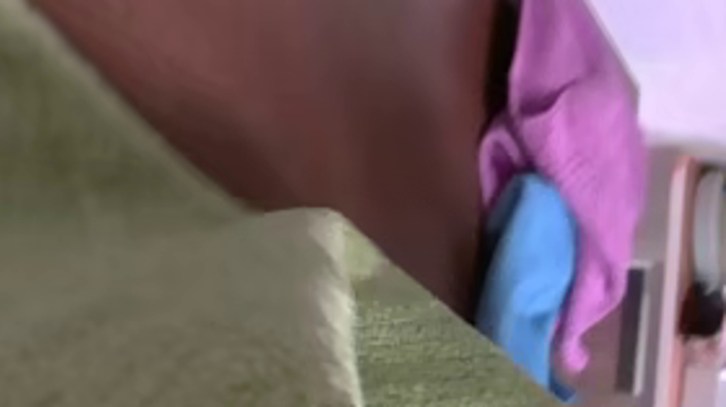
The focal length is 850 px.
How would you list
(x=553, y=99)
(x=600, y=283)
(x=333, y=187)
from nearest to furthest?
(x=333, y=187) → (x=553, y=99) → (x=600, y=283)

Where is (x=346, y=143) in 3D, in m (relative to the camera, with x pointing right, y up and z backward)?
(-0.009, 0.028, -0.421)

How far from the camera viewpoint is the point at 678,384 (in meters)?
1.279

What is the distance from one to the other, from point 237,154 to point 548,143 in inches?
10.72

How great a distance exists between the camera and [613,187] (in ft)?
1.991

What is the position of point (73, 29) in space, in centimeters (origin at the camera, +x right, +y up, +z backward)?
(-9.2, 5.5, -26.8)

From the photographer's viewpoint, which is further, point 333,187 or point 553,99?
point 553,99

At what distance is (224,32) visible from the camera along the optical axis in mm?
336

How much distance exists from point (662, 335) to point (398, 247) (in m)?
0.912

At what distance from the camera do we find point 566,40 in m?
0.581

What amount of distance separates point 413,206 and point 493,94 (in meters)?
0.146

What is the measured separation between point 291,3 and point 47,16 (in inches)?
5.43

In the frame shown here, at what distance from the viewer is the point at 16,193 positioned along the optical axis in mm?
230

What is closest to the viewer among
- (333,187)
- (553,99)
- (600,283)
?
(333,187)

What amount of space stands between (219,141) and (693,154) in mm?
1120

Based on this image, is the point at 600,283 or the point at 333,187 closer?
the point at 333,187

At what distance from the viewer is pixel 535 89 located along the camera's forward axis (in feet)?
1.852

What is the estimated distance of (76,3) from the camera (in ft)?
0.881

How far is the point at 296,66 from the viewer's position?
0.382m

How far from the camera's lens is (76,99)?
250 millimetres

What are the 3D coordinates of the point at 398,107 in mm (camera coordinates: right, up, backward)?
(18, 51, -472)

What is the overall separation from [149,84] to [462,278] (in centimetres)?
30.9
